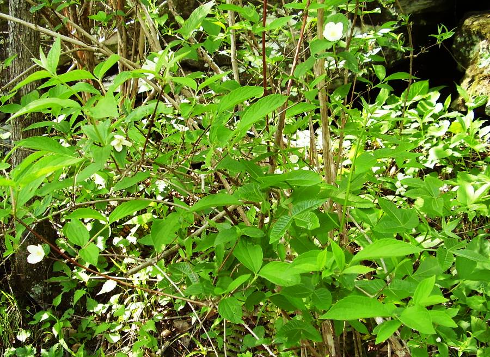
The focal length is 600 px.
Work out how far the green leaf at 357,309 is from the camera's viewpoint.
Approximately 0.774 meters.
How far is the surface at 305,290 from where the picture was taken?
Approximately 0.900 meters.
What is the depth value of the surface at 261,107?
Approximately 0.845 meters.
